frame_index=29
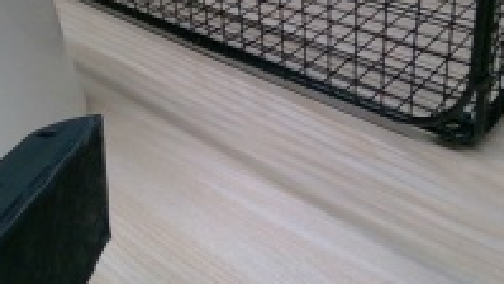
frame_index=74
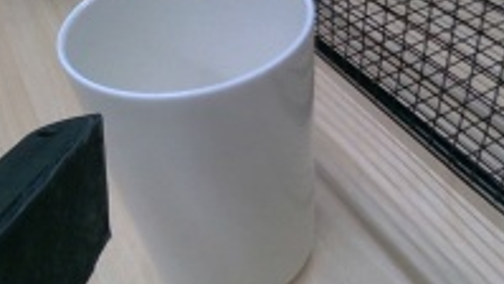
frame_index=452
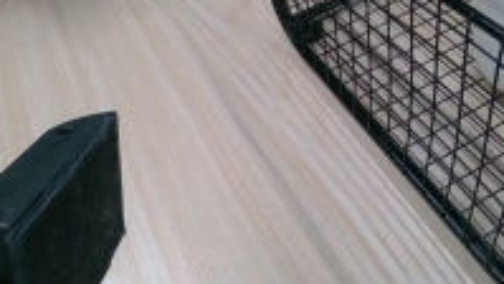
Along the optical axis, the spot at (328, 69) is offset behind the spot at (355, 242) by 6 cm.
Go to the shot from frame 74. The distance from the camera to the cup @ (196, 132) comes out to 14 cm.
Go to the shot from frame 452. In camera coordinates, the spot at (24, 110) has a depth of 33 cm.
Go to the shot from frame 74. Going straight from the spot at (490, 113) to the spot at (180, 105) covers 19 cm.
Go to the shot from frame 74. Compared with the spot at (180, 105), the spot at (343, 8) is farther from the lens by 21 cm.
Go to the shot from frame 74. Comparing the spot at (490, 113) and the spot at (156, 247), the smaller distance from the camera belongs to the spot at (156, 247).
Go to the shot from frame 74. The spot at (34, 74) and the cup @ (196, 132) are 22 cm apart.
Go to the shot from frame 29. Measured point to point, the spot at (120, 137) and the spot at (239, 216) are 8 cm apart.
